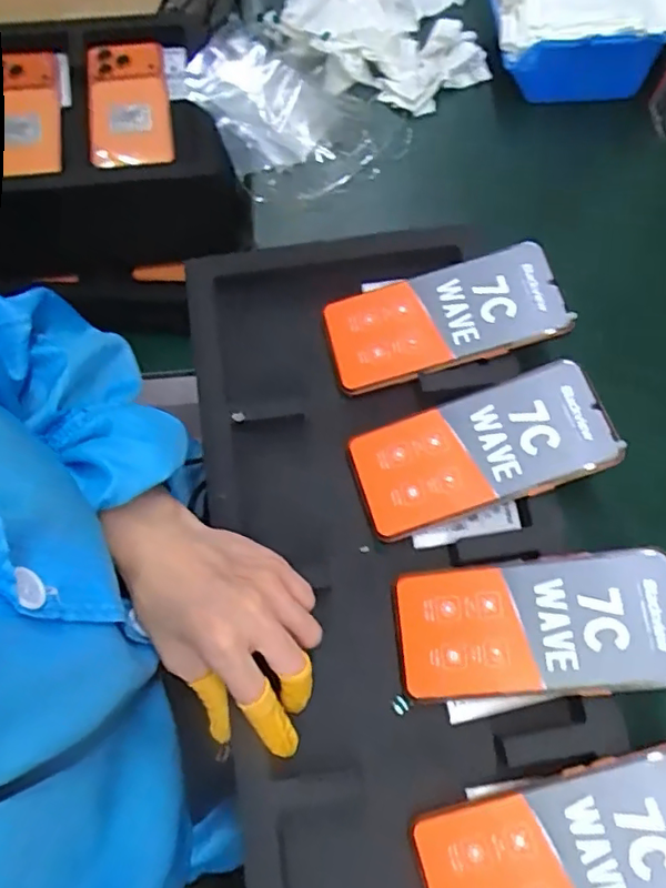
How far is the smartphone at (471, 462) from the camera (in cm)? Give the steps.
Opposite edges: (364, 497), (602, 407)
Physical size across the line of sight: about 16.8 cm
Size in the image = sqrt((602 - 364)^2 + (497 - 407)^2) = 254 px
Focal length: about 650 px
Distance from the camera = focal length * physical size / size in the image = 650 * 16.8 / 254 = 43.0 cm
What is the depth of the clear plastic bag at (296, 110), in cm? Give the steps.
Opposite edges: (187, 63), (378, 173)
Physical size across the line of sight: about 18.5 cm
Size in the image = sqrt((378 - 187)^2 + (173 - 63)^2) = 220 px
Distance from the camera = focal length * physical size / size in the image = 650 * 18.5 / 220 = 54.7 cm
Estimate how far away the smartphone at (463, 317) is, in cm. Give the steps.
Opposite edges: (332, 355), (557, 284)
Physical size across the line of sight: about 16.7 cm
Size in the image = sqrt((557 - 332)^2 + (355 - 284)^2) = 236 px
Distance from the camera = focal length * physical size / size in the image = 650 * 16.7 / 236 = 46.0 cm
